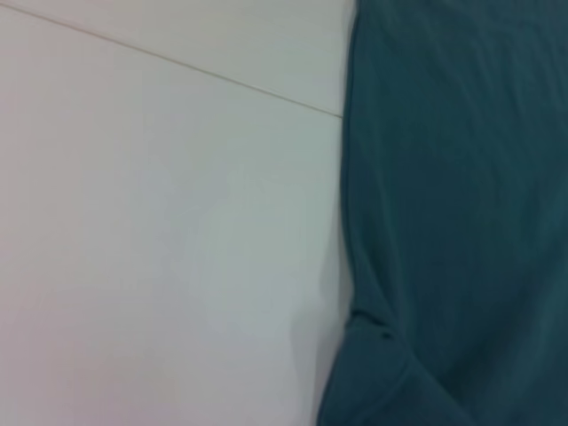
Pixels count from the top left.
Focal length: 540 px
Query: Taking depth into account, what's the distance between the spot at pixel <453, 19> and the spot at pixel <360, 228>?
Result: 23.1 cm
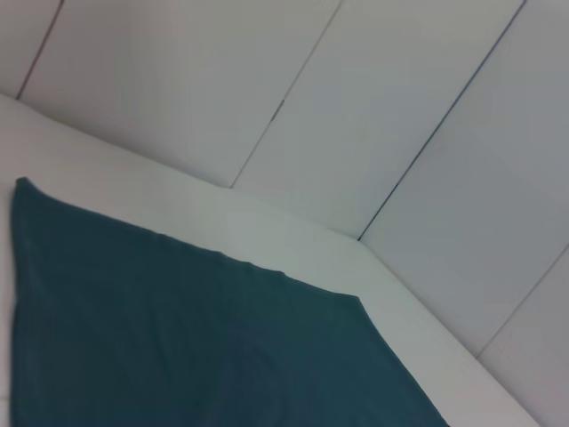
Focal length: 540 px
Query: Taking depth into account, what's the distance between the spot at pixel <476, 403> and the spot at pixel <125, 326>?
Result: 56.8 cm
